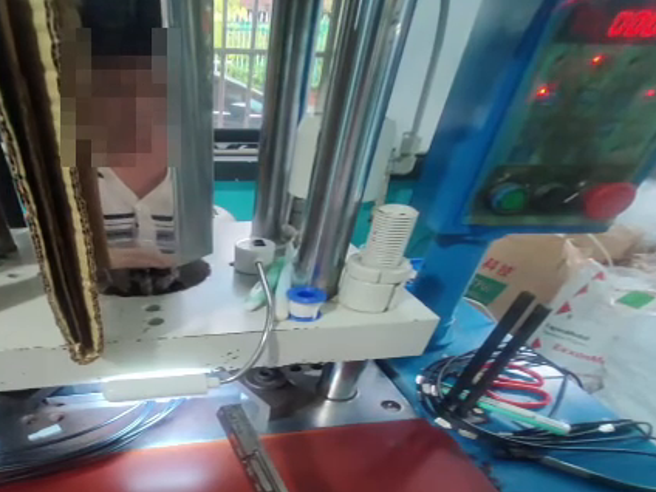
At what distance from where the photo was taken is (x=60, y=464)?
0.321m

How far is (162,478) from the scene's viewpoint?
0.339 m

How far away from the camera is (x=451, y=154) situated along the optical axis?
0.496 meters

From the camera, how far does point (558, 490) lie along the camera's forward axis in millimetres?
387

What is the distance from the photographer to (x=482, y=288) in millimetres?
1652

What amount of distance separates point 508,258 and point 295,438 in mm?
1367

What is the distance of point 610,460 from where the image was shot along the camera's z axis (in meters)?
0.429

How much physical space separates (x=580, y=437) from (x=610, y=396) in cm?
122.1

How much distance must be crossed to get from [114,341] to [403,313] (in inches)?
9.00

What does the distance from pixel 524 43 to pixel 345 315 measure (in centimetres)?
27.1

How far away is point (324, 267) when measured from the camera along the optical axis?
407 mm

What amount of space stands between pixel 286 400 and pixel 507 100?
1.172 ft

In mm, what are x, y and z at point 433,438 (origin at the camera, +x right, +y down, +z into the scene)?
(102, 230, 426)

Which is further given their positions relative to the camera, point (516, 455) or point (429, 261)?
point (429, 261)

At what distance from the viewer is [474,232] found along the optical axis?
0.518 metres

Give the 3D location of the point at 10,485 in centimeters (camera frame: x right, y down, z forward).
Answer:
(-24.9, 24.2, 29.8)

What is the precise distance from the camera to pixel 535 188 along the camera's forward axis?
1.632ft

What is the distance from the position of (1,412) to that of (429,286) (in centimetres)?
47.8

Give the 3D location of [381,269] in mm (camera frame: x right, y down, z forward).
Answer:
(39, 25, 389)
